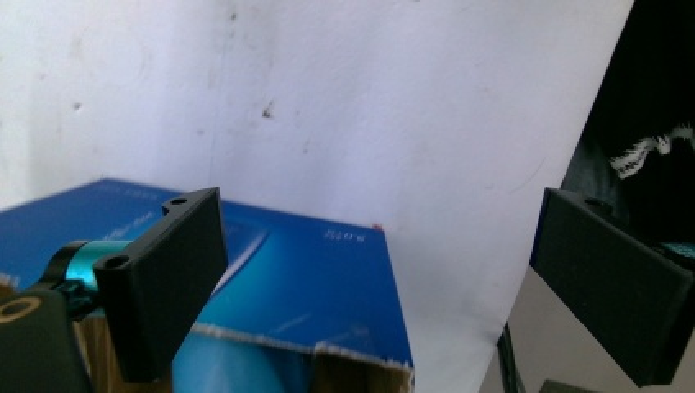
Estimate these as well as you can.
Between the box at pixel x=312, y=287 and the surface at x=456, y=257, what's the distance, in cm? Format: JSON Answer: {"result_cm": 17.1}
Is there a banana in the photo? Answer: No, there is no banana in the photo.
i need the depth for the surface at x=456, y=257
(Unit: cm) Format: JSON Answer: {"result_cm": 33.2}
does the surface at x=456, y=45 exceed 60 centimetres in distance from the camera
Format: JSON Answer: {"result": false}
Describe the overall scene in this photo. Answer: Two black gripper jaws reach in from the left and right sides of the view. Behind the left jaw is a blue cardboard item with rough, torn-looking edges, set against a marked white surface. Dark material with a frayed whitish edge appears at the upper right.
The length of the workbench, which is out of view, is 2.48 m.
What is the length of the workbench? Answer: The workbench is 2.48 m long.
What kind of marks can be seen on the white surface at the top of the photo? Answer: It has small dark specks and smudges scattered across it.
Depth check: which is nearer the camera, the surface at x=456, y=99 or the box at pixel x=312, y=287? Format: JSON Answer: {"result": "box at pixel x=312, y=287"}
